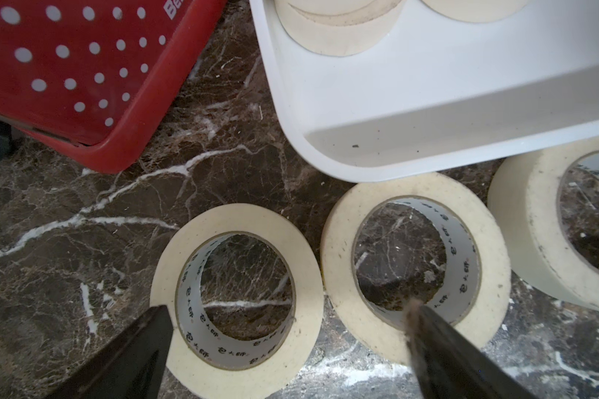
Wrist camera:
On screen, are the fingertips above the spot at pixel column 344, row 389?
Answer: Yes.
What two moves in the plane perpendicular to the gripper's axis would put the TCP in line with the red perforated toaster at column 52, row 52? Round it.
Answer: 12 centimetres to the left and 8 centimetres up.
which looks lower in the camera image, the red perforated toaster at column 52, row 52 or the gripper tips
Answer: The gripper tips.
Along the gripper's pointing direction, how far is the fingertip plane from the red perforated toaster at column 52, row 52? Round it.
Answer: 8 centimetres.
